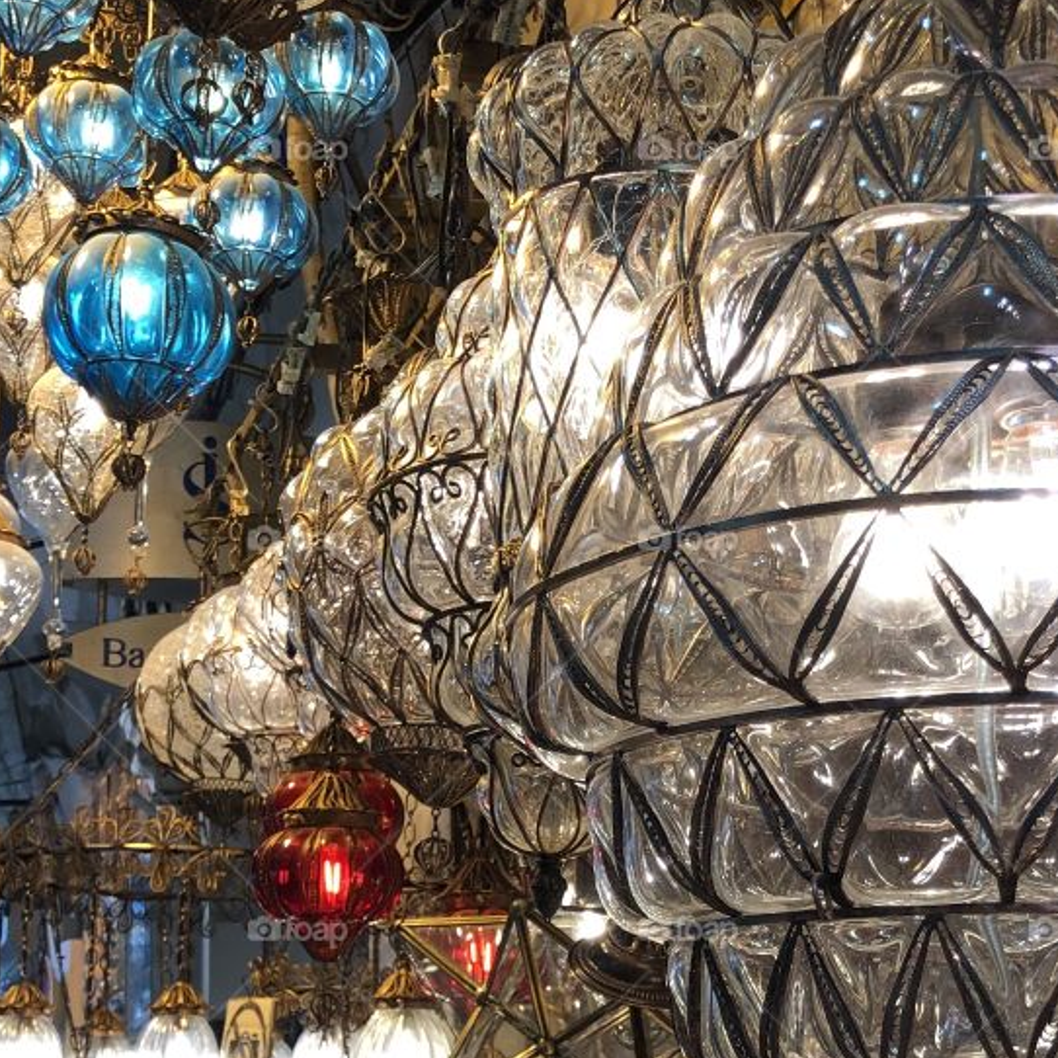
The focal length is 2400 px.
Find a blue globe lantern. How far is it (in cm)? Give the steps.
Position in the image: (139, 317)
Edges: (77, 244), (203, 389)
Size in the image = √((203 − 77)² + (389 − 244)²) = 192 px
True size ≈ 19.0 cm
Distance = focal length × true size / size in the image = 2400 × 19.0 / 192 = 237.5 cm
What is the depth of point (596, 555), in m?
1.261
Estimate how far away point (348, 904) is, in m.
2.653
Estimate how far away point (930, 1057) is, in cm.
122.3
